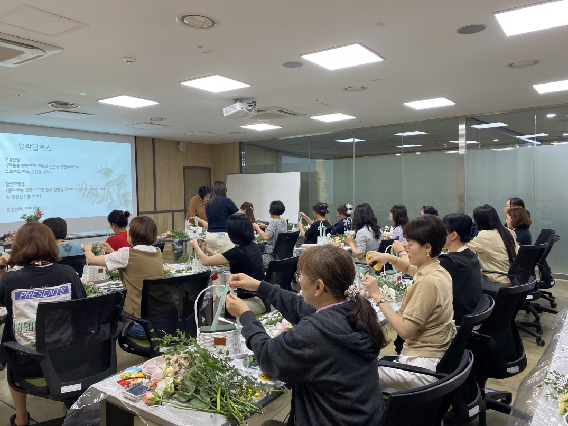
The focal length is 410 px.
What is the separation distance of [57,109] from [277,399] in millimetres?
6459

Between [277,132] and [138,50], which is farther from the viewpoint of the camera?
[277,132]

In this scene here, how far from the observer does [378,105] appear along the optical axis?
6.43 m

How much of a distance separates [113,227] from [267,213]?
6129mm

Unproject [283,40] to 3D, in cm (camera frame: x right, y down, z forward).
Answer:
(0, -153, 360)

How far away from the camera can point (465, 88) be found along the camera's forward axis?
5.38 meters

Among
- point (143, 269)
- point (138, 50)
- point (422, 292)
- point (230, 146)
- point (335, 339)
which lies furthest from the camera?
point (230, 146)

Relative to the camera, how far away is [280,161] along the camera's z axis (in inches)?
402

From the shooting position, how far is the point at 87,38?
3.53 m

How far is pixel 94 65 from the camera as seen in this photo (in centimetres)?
425

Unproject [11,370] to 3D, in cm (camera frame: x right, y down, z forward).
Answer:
(-149, 86, 223)

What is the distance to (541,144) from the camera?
6836 mm

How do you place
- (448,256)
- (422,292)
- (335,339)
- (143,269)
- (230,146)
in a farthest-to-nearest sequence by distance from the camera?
(230,146)
(143,269)
(448,256)
(422,292)
(335,339)

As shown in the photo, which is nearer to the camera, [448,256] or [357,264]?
[448,256]

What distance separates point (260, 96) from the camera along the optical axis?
224 inches

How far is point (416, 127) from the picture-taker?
801 cm

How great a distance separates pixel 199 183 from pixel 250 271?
831cm

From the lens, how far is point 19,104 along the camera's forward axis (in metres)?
6.02

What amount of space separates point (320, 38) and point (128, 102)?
3.54m

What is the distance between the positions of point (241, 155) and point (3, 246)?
6015 mm

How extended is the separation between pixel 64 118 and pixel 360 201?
19.6 ft

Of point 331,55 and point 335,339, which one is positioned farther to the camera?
point 331,55

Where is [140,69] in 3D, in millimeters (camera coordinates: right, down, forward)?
(-1551, -1548, 4387)
